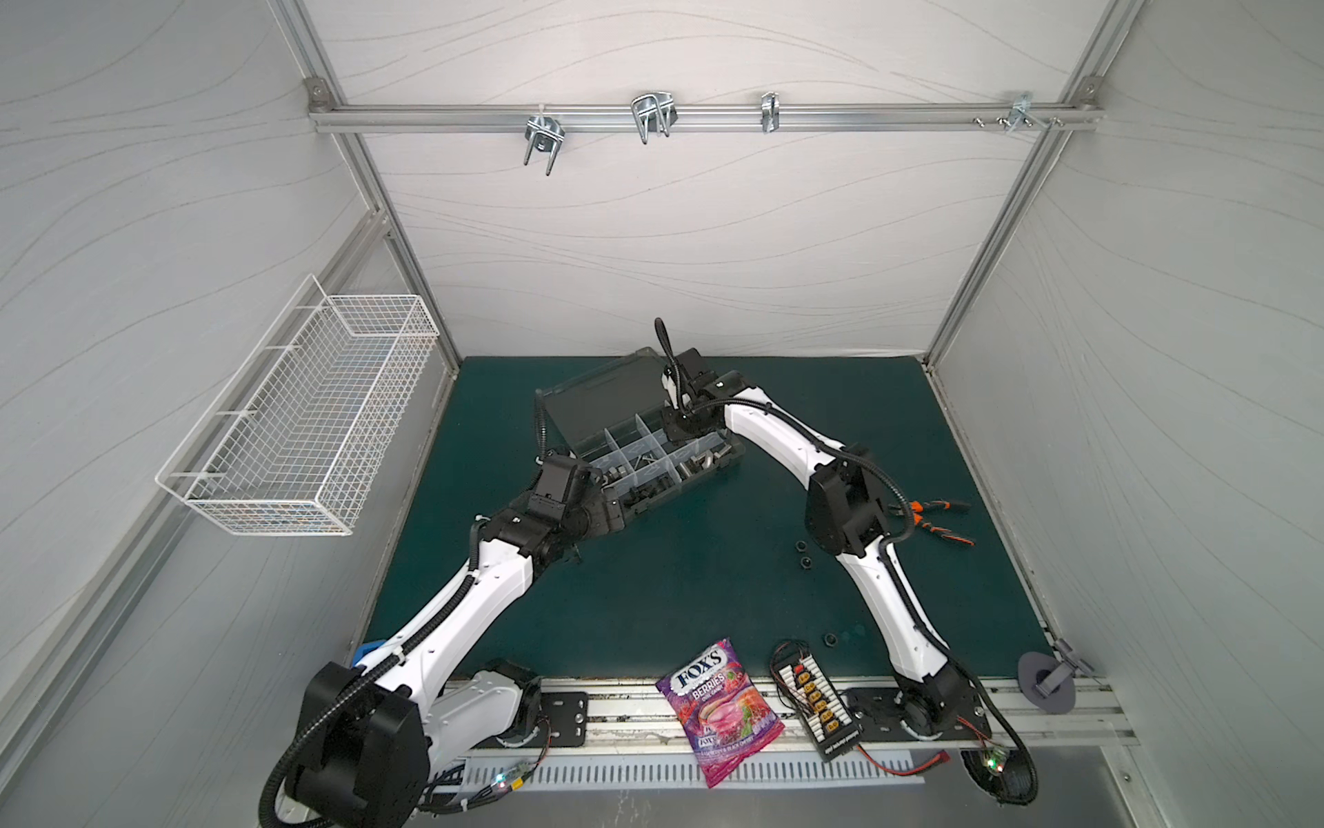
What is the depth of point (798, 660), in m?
0.79
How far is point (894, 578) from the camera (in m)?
0.65
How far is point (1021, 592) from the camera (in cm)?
88.9
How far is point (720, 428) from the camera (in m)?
0.76
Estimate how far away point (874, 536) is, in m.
0.67
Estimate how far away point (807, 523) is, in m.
0.67
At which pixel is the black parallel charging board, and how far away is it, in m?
(795, 673), 0.778 m
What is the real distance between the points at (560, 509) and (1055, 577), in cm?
87.0
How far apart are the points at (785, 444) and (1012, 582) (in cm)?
57.3
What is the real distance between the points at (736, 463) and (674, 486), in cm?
14.7
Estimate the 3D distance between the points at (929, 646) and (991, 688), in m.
0.25
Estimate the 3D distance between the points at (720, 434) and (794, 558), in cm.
31.7
